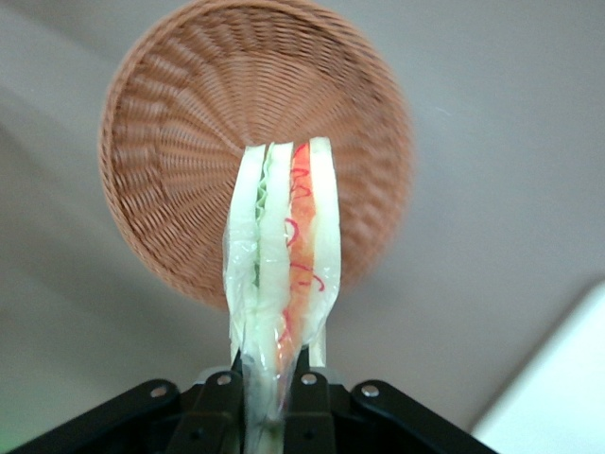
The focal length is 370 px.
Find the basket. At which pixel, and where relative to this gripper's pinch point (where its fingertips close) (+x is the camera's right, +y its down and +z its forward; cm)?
(190, 143), offset (-10.6, -14.4, 21.4)

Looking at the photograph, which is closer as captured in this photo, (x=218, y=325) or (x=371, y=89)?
(x=371, y=89)

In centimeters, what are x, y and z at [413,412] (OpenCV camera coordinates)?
(2.9, 4.9, 9.8)

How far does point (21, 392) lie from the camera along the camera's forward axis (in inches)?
18.20

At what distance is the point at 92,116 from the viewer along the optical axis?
0.39 meters

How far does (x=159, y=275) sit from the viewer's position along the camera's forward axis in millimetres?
361

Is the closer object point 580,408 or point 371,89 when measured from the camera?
point 371,89

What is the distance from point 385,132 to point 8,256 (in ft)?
1.47

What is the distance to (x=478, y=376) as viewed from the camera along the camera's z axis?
0.42 m

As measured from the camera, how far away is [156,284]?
421 mm

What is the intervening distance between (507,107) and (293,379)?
1.174 ft

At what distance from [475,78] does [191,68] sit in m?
0.28

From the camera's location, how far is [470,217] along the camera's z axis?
382mm

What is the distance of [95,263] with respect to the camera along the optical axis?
0.42 m

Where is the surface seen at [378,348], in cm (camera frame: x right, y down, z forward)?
(8.4, 13.3, 41.7)

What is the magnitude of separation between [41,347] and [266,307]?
451mm

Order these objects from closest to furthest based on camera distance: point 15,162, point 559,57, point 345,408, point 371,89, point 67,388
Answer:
point 345,408 < point 371,89 < point 559,57 < point 15,162 < point 67,388

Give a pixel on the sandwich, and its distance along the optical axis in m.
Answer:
(286, 247), 0.152 m

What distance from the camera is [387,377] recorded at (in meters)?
0.42
